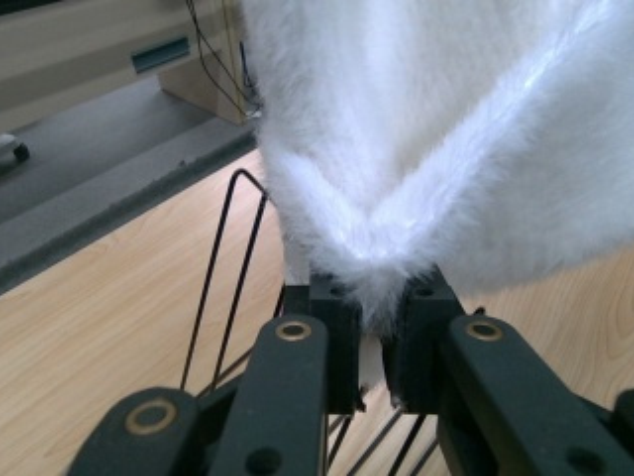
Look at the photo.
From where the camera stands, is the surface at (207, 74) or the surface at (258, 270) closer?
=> the surface at (258, 270)
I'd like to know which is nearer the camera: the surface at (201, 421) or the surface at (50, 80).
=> the surface at (201, 421)
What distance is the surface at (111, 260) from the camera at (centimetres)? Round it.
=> approx. 45 centimeters
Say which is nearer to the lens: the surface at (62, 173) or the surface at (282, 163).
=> the surface at (282, 163)
